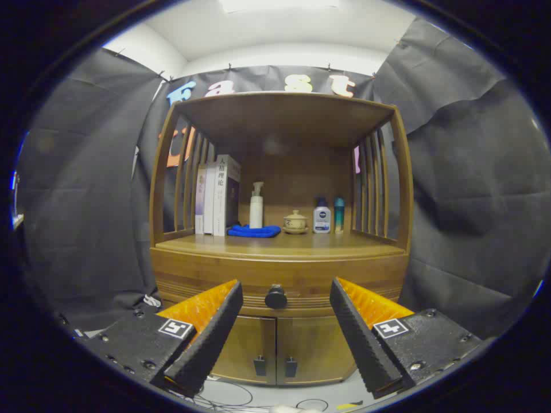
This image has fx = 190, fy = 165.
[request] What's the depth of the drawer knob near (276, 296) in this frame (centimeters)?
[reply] The drawer knob near (276, 296) sits about 26.3 cm away.
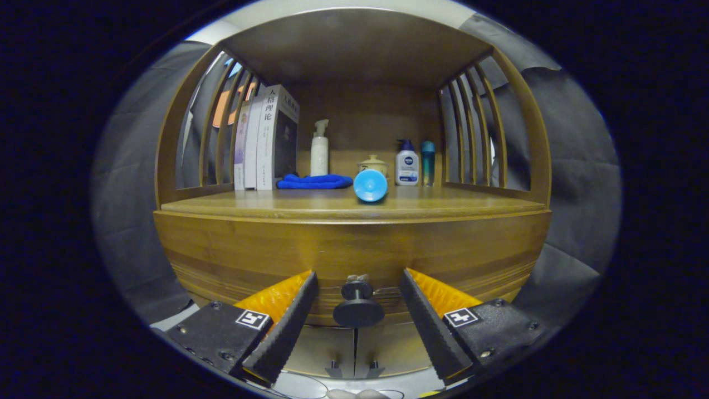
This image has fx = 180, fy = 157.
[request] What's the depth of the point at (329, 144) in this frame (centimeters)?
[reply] The point at (329, 144) sits about 46.3 cm away.
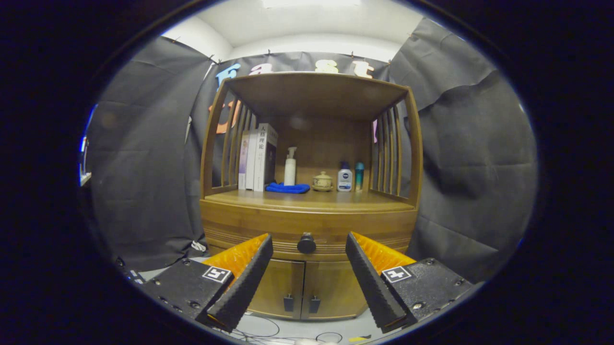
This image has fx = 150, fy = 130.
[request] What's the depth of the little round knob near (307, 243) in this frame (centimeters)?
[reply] The little round knob near (307, 243) sits about 26.5 cm away.
